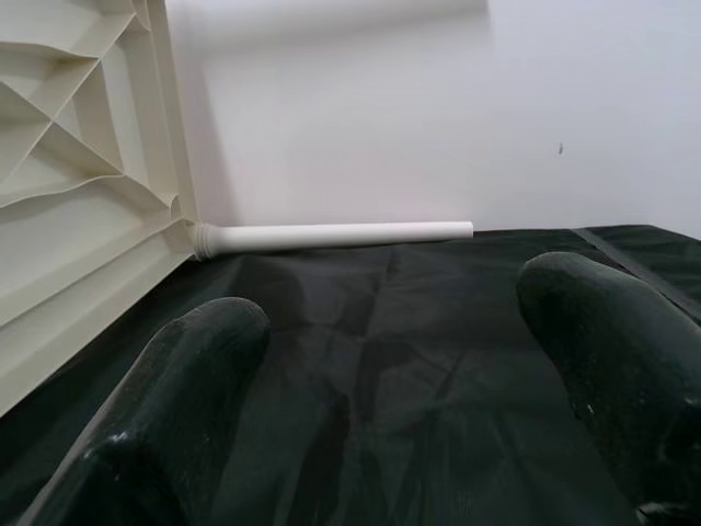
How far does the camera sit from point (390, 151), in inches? 23.6in
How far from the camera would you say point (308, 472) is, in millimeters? 207mm
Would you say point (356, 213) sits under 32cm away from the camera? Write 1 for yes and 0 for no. 0
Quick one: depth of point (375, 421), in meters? 0.241m
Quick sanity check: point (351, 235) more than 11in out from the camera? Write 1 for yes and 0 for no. 1
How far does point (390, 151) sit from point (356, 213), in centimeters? 9.6cm
